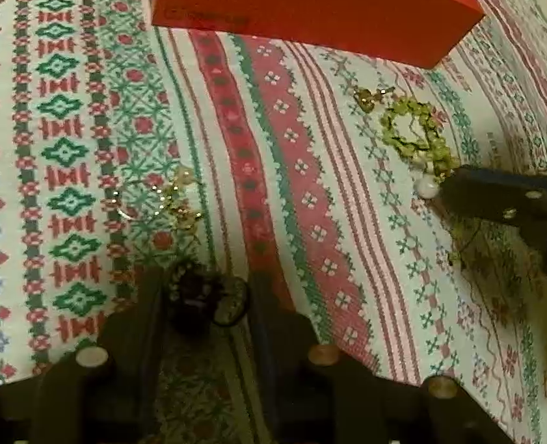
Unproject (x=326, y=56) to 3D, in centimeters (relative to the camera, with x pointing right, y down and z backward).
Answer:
(2.9, -8.3, -19.2)

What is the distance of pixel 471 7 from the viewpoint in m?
0.180

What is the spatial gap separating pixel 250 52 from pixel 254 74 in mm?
12

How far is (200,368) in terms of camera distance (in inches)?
4.81

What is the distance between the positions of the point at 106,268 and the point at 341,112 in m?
0.125

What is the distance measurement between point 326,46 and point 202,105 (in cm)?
8.5

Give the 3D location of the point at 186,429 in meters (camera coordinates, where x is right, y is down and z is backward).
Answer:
(-0.025, 0.066, -0.112)

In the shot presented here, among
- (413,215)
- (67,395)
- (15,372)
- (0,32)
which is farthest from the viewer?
(413,215)

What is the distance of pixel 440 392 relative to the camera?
0.246ft

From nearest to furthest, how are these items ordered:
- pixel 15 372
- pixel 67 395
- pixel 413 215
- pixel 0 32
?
pixel 67 395 → pixel 15 372 → pixel 0 32 → pixel 413 215

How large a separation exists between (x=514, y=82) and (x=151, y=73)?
28.2cm

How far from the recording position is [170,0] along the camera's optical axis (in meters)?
0.148

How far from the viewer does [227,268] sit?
0.140m

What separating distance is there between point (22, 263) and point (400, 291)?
0.478ft

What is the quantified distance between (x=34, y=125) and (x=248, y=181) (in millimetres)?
84

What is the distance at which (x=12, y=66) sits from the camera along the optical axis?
12.2 centimetres

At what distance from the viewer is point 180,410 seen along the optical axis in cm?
11.4

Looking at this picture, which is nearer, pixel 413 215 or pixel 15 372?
pixel 15 372

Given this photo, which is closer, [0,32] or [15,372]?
[15,372]

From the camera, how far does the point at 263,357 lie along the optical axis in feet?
0.292

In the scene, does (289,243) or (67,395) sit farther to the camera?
(289,243)

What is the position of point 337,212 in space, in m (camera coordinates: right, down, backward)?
(0.027, -0.004, -0.166)

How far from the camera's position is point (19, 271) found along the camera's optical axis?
4.29 inches
